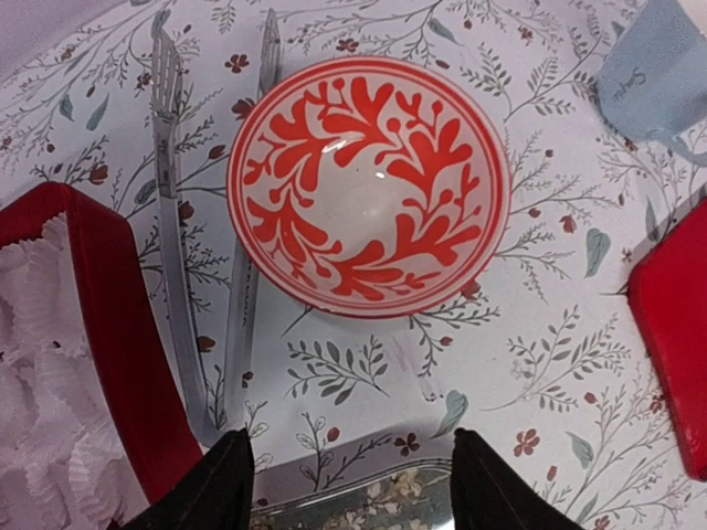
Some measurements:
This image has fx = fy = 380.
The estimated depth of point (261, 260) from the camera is 135 millimetres.
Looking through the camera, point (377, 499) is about 167 millimetres away.
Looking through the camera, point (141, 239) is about 196 millimetres away.
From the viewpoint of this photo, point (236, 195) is 142 millimetres away.
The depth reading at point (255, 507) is 167 millimetres.
